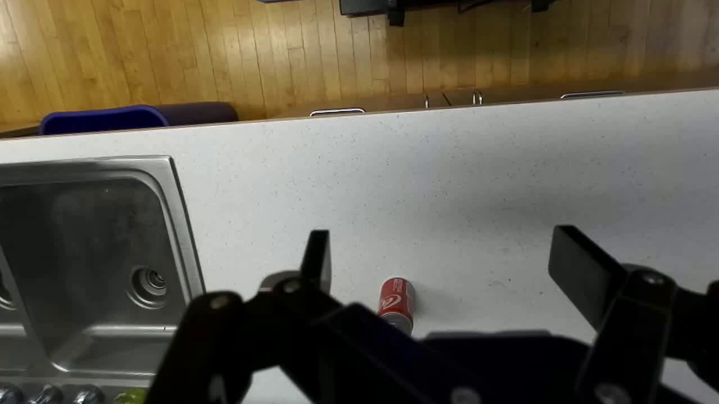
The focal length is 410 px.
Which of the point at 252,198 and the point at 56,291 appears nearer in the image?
the point at 252,198

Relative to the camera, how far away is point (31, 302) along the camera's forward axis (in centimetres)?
84.9

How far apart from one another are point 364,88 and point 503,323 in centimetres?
99.8

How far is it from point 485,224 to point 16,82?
1918 millimetres

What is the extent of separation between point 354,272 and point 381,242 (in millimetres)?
77

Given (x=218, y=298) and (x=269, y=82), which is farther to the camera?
(x=269, y=82)

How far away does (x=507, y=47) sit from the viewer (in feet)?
4.443

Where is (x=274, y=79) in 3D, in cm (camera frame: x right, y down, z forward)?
(-32.2, -43.1, 149.5)

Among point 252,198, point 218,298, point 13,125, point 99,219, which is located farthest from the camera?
point 13,125

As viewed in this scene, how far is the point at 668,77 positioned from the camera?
4.332ft

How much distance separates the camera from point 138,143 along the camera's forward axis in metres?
0.686

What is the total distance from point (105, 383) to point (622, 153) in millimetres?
1060

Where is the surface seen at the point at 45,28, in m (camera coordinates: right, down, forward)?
(-1.195, -0.637, 1.543)

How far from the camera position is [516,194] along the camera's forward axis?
2.074 feet

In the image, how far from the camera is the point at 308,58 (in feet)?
4.771

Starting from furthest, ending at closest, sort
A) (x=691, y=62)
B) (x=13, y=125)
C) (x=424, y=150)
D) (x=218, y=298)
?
(x=13, y=125) > (x=691, y=62) > (x=424, y=150) > (x=218, y=298)

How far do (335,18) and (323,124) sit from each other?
912 millimetres

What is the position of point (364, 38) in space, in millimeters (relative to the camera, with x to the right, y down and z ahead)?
(5, -546, 1407)

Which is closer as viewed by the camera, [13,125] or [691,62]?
[691,62]

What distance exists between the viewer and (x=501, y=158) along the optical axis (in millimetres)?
618

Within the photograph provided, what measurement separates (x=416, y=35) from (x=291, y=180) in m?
0.927

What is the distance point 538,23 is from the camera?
4.321 feet

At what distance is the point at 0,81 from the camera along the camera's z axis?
163.8cm
